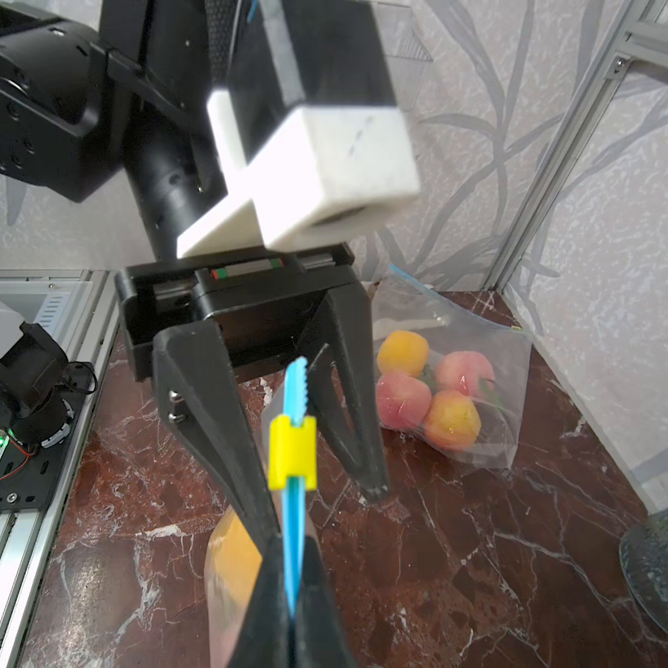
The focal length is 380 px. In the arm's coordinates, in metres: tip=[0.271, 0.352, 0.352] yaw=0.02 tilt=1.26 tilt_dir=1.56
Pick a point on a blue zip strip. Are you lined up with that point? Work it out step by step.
Blue zip strip: pixel (294, 399)
Spot straight below the gripper: (290, 550)
Gap right in the image: about -0.001 m
Gap up in the image: about 0.024 m
Image right, in the arm's axes = (cos(yaw), sin(yaw)) = (cos(0.02), sin(0.02)) = (1.000, 0.020)
Image up, in the arm's axes = (-sin(yaw), cos(yaw)) = (-0.020, 1.000)
Move = gap right * image right + gap up * image up = -0.001 * (1.000, 0.020) + 0.024 * (-0.020, 1.000) = (-0.001, 0.024) m
New position = tip + move = (0.271, 0.352) + (-0.001, 0.024) = (0.270, 0.376) m
Length of the move = sqrt((-0.001)^2 + 0.024^2) = 0.024 m
Lined up (within 0.02 m)? 0.024 >= 0.02, so no
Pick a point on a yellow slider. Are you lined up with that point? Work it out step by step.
Yellow slider: pixel (290, 446)
Spot straight below the gripper: (290, 550)
Gap right in the image: about -0.002 m
Gap up in the image: about 0.013 m
Image right, in the arm's axes = (cos(yaw), sin(yaw)) = (cos(0.02), sin(0.02)) = (1.000, 0.020)
Image up, in the arm's axes = (-sin(yaw), cos(yaw)) = (-0.020, 1.000)
Move = gap right * image right + gap up * image up = -0.002 * (1.000, 0.020) + 0.013 * (-0.020, 1.000) = (-0.002, 0.013) m
New position = tip + move = (0.271, 0.352) + (-0.002, 0.013) = (0.269, 0.365) m
Length of the move = sqrt((-0.002)^2 + 0.013^2) = 0.013 m
Lined up (within 0.02 m)? 0.013 < 0.02, so yes
